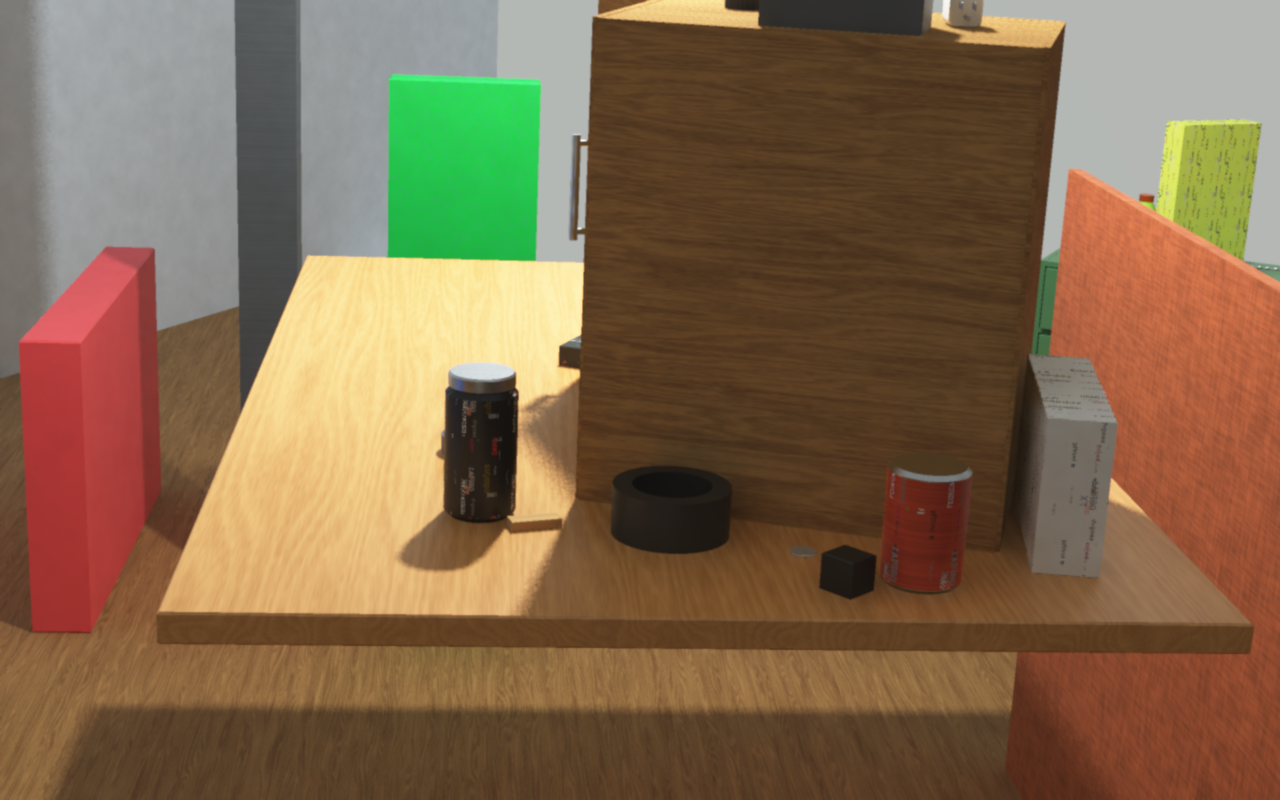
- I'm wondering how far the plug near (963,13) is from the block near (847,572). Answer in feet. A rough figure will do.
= 2
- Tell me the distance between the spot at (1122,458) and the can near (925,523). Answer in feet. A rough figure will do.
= 4
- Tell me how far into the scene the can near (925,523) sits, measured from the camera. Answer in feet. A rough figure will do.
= 6
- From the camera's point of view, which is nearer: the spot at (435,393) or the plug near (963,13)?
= plug near (963,13)
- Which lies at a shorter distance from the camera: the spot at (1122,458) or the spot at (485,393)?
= spot at (485,393)
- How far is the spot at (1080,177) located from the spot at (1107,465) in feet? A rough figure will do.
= 4
